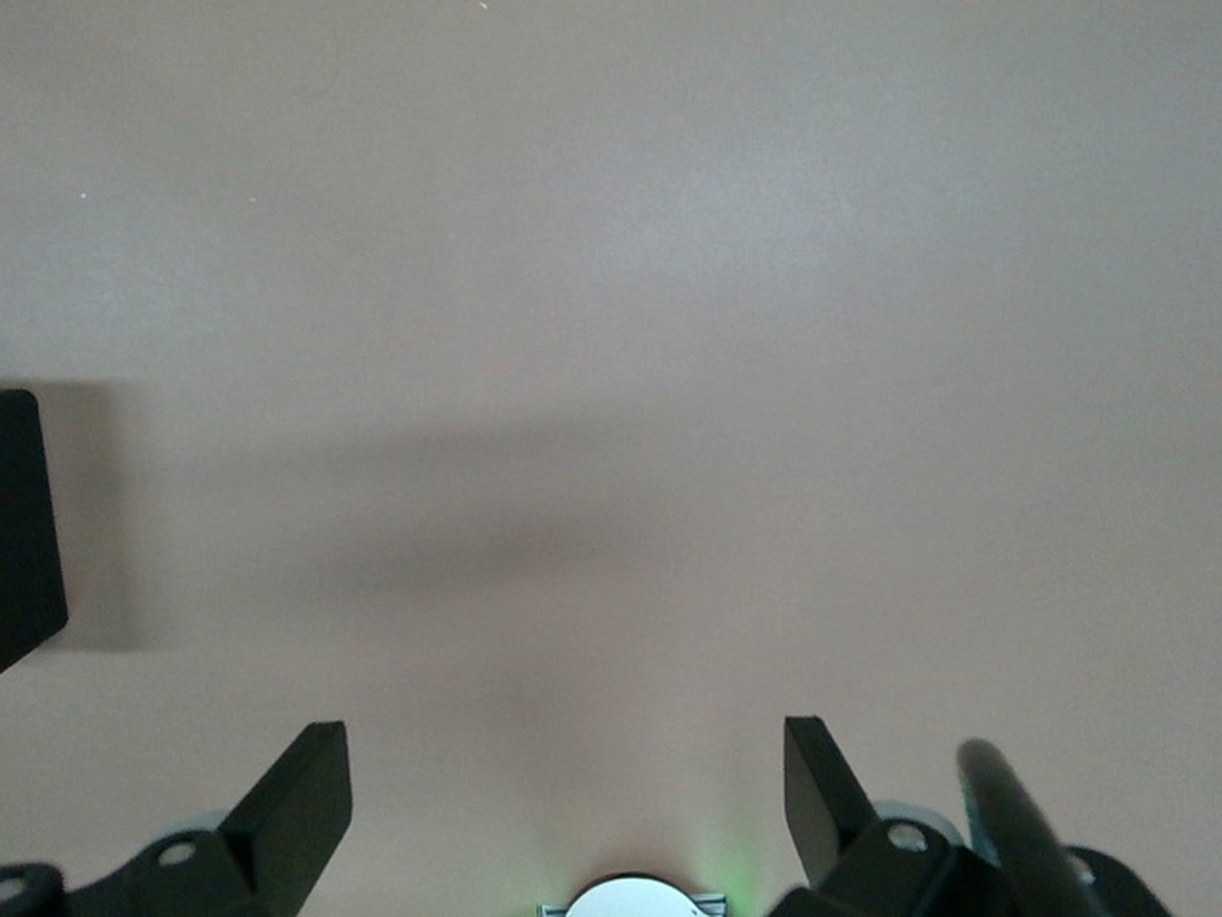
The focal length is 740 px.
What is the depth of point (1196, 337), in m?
0.61
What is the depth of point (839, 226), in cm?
60.0
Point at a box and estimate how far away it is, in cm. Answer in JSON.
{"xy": [23, 526], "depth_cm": 61.9}
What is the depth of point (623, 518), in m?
0.66
